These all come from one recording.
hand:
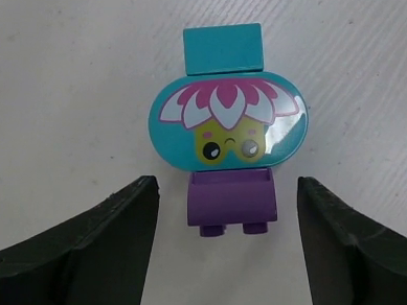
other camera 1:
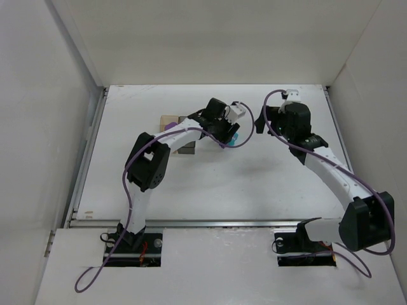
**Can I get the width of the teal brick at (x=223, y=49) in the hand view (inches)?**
About 0.8 inches.

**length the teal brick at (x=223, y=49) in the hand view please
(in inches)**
About 1.2 inches.

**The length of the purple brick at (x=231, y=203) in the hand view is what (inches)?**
About 1.2 inches.

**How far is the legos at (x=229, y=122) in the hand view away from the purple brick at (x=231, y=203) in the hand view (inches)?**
About 1.3 inches.

